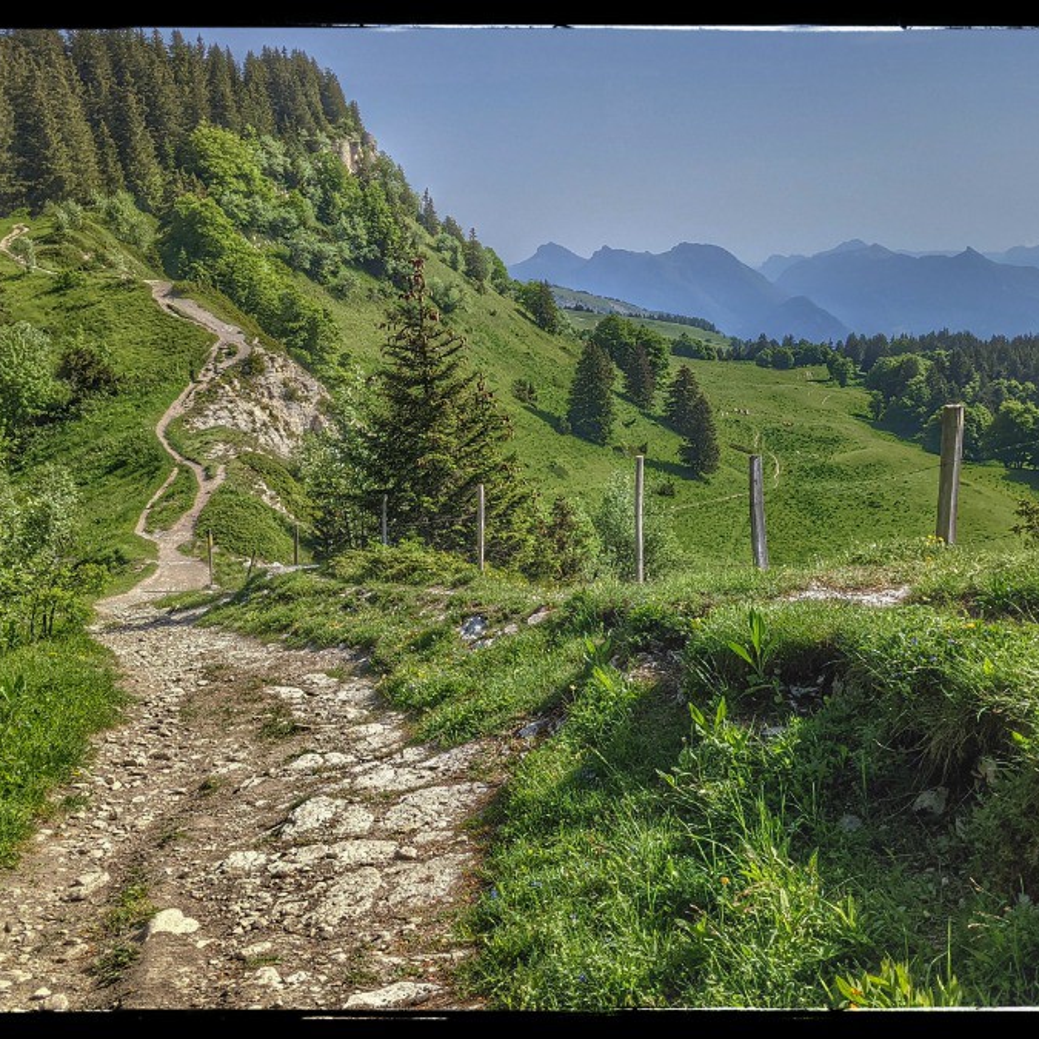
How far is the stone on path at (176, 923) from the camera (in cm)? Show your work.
Edges: (147, 924), (200, 924)
Real size ≈ 31.7 cm
Size in pixels = 200 − 147 = 53 px
Focal length ≈ 770 px
Distance = focal length × real size / size in pixels = 770 × 31.7 / 53 = 460.5 cm
